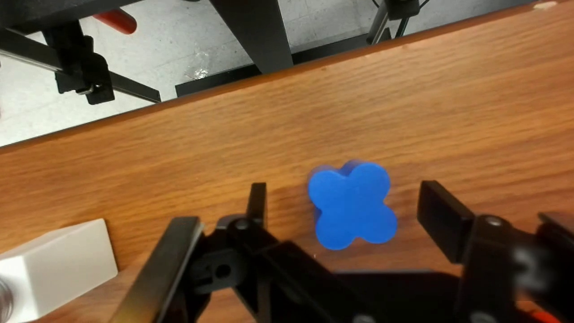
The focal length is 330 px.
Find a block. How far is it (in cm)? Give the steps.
Position in the image: (353, 206)
Edge pixels: (316, 211), (384, 198)
Size in pixels = √((384 - 316)² + (211 - 198)²) = 69 px
Real size ≈ 3.1 cm
Distance = focal length · real size / size in pixels = 330 · 3.1 / 69 = 14.8 cm
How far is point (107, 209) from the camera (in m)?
0.196
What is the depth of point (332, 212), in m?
0.148
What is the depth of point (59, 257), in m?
0.162
